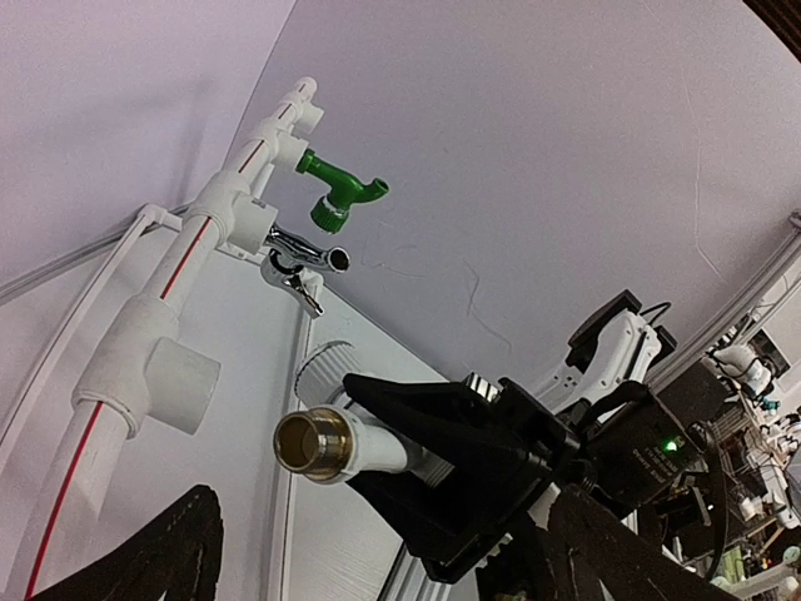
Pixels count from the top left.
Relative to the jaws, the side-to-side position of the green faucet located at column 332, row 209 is 0.06 meters to the left.
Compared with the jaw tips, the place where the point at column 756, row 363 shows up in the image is higher.
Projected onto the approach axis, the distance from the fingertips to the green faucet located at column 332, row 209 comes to 0.38 meters.
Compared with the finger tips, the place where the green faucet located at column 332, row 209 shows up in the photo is higher.
